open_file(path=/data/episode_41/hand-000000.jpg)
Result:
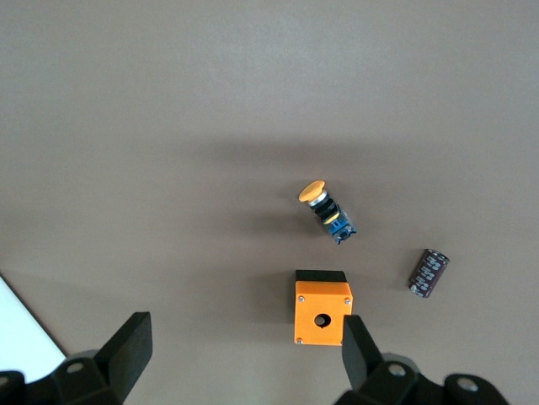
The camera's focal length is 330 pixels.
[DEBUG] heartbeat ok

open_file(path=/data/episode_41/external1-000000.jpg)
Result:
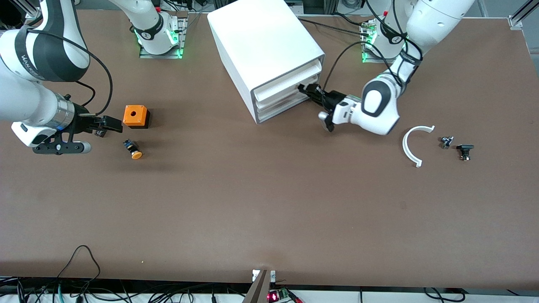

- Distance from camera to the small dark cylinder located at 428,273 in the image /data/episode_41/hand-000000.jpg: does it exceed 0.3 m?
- Yes.
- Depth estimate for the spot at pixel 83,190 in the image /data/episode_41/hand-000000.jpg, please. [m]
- 0.449 m.
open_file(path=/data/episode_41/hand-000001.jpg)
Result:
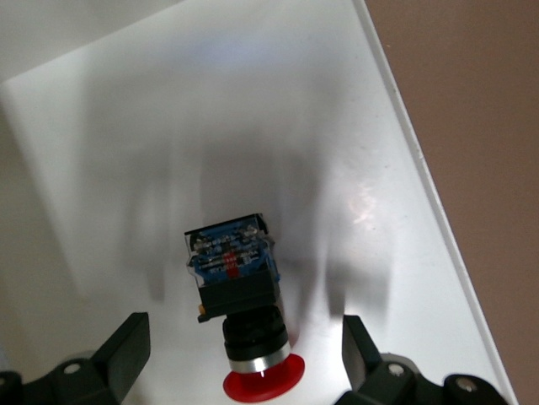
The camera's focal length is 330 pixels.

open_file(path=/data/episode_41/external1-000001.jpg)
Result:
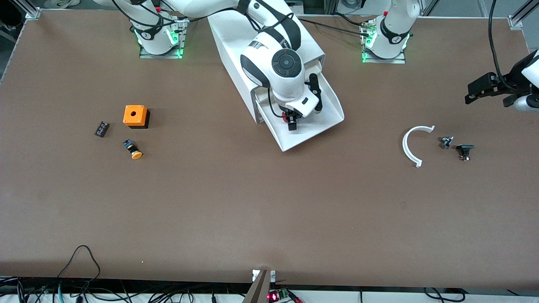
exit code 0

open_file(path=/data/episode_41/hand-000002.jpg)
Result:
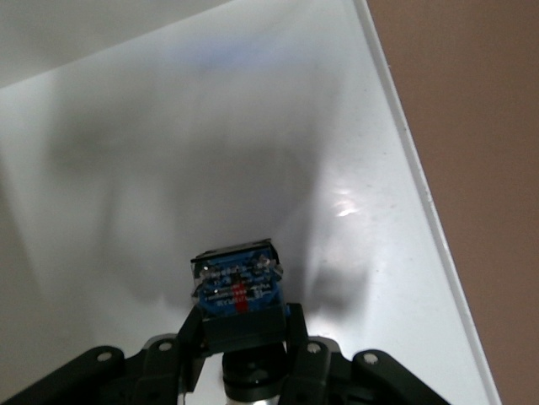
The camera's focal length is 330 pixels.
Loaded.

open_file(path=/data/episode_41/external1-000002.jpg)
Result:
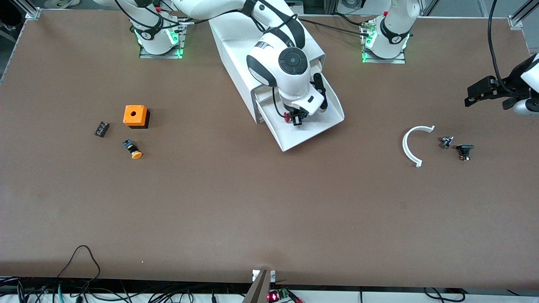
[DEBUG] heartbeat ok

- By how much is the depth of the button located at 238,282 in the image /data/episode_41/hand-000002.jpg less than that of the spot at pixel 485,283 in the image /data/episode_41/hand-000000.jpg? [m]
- 0.330 m.
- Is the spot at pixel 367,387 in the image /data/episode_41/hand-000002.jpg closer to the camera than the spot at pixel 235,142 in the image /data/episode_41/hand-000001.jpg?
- Yes.
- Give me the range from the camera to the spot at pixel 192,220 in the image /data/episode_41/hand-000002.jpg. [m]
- 0.191 m.
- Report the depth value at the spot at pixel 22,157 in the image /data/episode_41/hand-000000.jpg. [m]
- 0.438 m.
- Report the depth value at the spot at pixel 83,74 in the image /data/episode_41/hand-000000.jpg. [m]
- 0.400 m.
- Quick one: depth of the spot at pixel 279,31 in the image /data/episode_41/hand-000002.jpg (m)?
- 0.184 m.
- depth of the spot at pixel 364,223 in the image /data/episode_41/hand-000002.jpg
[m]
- 0.187 m.
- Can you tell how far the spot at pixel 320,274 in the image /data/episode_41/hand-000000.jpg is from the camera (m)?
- 0.461 m.
